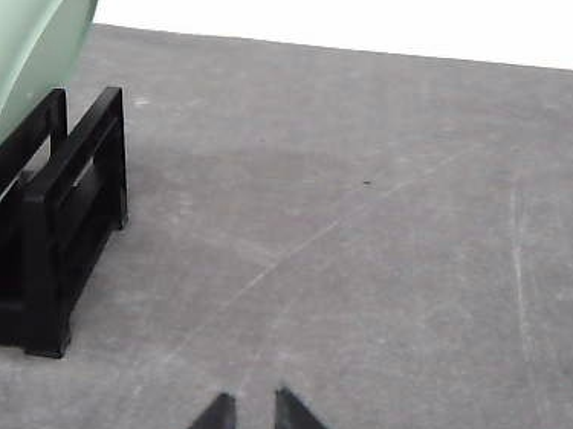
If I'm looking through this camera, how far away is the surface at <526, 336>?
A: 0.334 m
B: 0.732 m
A
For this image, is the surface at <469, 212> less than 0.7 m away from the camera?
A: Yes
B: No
A
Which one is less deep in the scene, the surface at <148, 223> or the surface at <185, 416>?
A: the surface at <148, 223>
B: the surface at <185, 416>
B
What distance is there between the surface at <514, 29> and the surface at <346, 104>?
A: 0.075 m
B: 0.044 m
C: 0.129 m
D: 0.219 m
D
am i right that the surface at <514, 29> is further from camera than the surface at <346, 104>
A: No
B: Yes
B
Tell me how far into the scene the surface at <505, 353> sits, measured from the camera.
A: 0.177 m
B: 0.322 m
B
